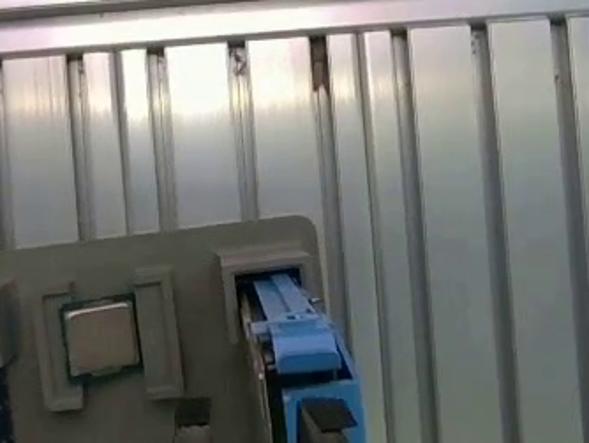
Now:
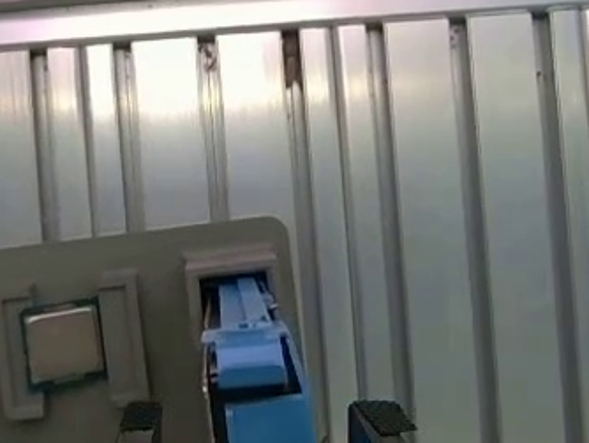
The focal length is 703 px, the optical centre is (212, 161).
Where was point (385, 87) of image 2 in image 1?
[409, 90]
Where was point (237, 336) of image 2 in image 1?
[288, 326]
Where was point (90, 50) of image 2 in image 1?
[125, 55]
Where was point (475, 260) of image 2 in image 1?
[495, 257]
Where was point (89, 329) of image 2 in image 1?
[126, 323]
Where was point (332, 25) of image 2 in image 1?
[358, 31]
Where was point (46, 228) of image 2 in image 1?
[83, 227]
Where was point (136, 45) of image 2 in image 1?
[169, 50]
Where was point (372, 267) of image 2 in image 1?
[397, 264]
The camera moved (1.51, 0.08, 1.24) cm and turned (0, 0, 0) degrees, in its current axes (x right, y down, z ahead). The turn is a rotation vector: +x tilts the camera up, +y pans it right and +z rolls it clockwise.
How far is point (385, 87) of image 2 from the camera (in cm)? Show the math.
Same point in image 1: (409, 90)
Lens distortion: small
Without the rotation = (409, 90) rotated by (0, 0, 0) degrees = (409, 90)
Disparity in x = 409 - 385 = 24 px
Pixels from centre = 409 - 212 = 197 px
Depth = (focal length * move right - pixels from centre * move ahead) / disparity = (703 * 1.51 - 197 * 1.24) / 24 = (1061.53 - 244.28) / 24 = 817.25 / 24 = 34.1 cm
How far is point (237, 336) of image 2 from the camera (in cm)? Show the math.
Same point in image 1: (288, 326)
Lens distortion: small
Without the rotation = (288, 326) rotated by (0, 0, 0) degrees = (288, 326)
Disparity in x = 288 - 237 = 51 px
Pixels from centre = 288 - 212 = 76 px
Depth = (focal length * move right - pixels from centre * move ahead) / disparity = (703 * 1.51 - 76 * 1.24) / 51 = (1061.53 - 94.24) / 51 = 967.29 / 51 = 19.0 cm
